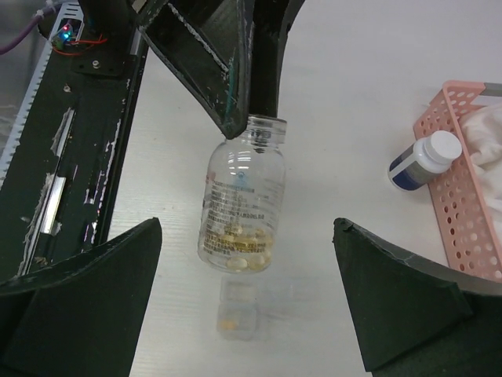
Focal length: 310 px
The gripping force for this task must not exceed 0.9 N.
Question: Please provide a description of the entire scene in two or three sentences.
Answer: A transparent bottle with printed text and yellowish contents is at the tip of a black gripper above a white surface. To the right, a dark blue bottle with a white cap stands beside a pink basket containing white material. Black mechanical equipment with small lights and wires is visible on the left, and dark gripper parts extend in from the lower corners.

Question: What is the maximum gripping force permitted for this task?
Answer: The maximum permitted gripping force is 0.9 N.

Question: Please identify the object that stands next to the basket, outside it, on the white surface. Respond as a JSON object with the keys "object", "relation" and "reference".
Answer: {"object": "dark blue bottle with a white cap", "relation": "next to", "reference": "pink basket"}

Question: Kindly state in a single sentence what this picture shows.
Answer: The picture shows a black gripper with a transparent bottle at its tip over a white surface, with a dark blue bottle and a pink basket to the right and black equipment to the left.

Question: Tell me if the bottle near <239, 204> would slide into a 2 centimetres opening without touching the sides. Return a boolean.
Answer: False

